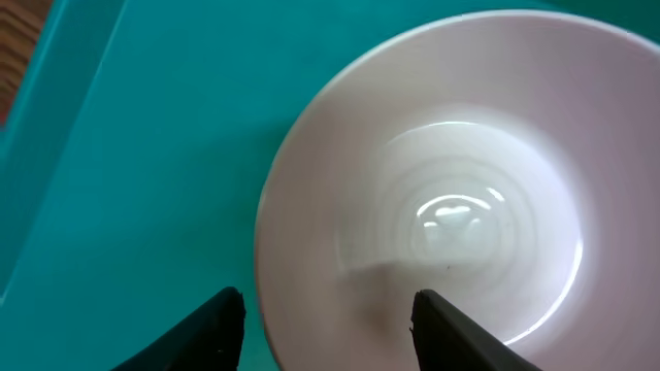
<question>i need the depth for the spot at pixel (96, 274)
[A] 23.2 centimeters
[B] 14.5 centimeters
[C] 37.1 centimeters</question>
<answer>B</answer>
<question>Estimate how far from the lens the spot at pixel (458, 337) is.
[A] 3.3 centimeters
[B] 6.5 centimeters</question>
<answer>B</answer>
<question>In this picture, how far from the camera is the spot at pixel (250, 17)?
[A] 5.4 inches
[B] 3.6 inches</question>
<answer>A</answer>
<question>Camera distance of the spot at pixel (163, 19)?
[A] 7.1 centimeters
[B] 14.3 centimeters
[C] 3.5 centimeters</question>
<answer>B</answer>
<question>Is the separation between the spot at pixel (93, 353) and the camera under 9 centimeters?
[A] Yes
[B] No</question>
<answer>B</answer>
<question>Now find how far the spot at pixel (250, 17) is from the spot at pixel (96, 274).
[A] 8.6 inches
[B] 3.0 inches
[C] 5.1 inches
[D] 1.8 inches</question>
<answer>C</answer>
